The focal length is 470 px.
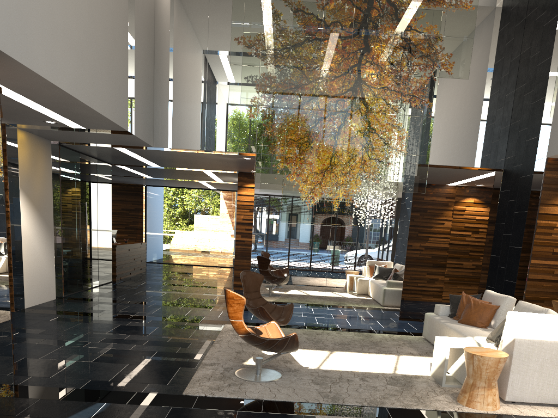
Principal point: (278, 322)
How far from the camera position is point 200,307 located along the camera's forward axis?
879cm

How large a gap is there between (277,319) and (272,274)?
228cm

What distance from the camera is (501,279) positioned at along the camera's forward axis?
26.4ft

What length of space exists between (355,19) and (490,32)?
100 inches

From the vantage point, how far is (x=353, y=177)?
7.39 metres

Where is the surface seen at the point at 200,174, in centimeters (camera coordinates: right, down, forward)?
(-207, -385, 1233)

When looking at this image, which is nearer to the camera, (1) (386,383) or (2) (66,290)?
(1) (386,383)

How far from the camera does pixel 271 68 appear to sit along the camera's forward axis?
7093 millimetres

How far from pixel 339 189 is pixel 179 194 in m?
11.1

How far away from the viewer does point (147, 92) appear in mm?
7667

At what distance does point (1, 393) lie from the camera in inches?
159

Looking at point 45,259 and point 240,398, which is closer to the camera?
point 240,398

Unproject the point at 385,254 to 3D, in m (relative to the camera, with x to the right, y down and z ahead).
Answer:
(1.93, -1.22, 8.53)

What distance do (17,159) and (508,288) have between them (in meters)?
8.08

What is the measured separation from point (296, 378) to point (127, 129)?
458 cm

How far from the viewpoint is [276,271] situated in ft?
28.2

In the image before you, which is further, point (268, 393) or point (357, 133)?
point (357, 133)

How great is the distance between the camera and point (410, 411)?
421cm

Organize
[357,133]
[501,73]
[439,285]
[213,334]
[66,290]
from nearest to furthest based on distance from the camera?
1. [213,334]
2. [357,133]
3. [501,73]
4. [66,290]
5. [439,285]

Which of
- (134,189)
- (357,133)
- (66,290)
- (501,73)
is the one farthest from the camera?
(134,189)

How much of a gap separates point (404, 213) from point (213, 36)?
4415 mm

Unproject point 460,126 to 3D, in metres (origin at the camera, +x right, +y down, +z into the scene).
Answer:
(3.12, -3.37, 8.09)

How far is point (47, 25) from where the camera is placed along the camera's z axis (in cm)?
445
